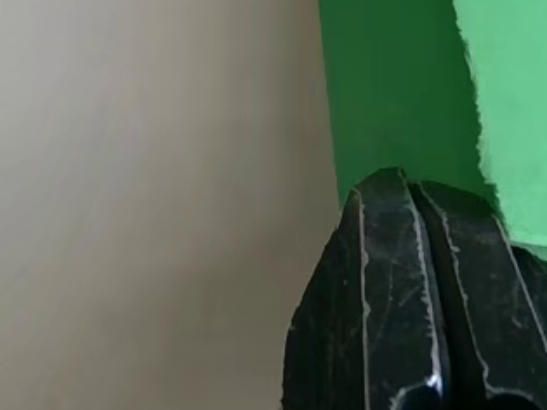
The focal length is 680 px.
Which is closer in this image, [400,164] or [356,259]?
[356,259]

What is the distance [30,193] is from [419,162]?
0.058 m

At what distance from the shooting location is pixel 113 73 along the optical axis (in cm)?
11.3

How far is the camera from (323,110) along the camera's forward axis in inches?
4.55

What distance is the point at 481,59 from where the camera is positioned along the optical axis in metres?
0.090

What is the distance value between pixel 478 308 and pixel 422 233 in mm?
15

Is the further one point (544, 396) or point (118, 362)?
point (118, 362)

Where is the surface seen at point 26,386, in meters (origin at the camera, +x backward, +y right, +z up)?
(-0.099, -0.032, -0.024)

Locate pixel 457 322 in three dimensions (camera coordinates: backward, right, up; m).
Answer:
(-0.064, 0.017, -0.011)

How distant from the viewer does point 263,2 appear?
0.121 m

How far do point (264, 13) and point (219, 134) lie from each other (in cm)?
2.5

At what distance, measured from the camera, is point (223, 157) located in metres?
0.111

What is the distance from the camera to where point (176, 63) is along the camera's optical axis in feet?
0.378

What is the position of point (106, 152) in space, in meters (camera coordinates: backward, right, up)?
(-0.110, -0.026, 0.009)

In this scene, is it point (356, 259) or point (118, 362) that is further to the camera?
point (118, 362)

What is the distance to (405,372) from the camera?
0.196 ft

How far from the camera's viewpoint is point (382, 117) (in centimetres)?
10.4

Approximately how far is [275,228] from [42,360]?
3.6 centimetres

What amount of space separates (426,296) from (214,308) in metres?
0.043

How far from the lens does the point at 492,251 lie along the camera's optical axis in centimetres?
7.3

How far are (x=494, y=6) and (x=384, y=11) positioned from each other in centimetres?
2.1
